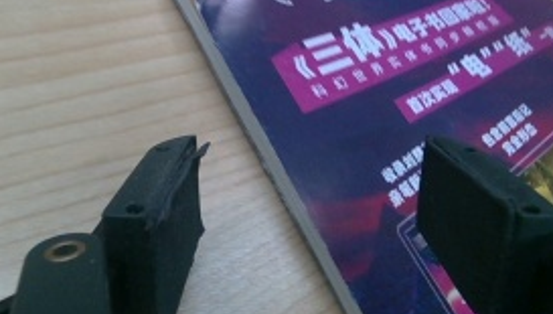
Work out how far the spot at pixel (286,209) is from the camera's viewpoint. Answer in a sentence.
Answer:
I'd estimate 13.2 cm.
Is the separation between the spot at pixel (169,215) and the camera under 20 cm? Yes or no?
Answer:
yes
Which is the more distant of the spot at pixel (19,154) and the spot at pixel (201,116)? Answer in a sentence.
Answer:
The spot at pixel (201,116), it's more distant.
Straight-line distance, the spot at pixel (286,209) to the spot at pixel (126,167)? Tell me briefly.
Answer:
About 4.8 cm, straight-line.
Give me the depth of the spot at pixel (126,167). Tell me briefly.
Answer:
Roughly 12.5 cm from the viewpoint.
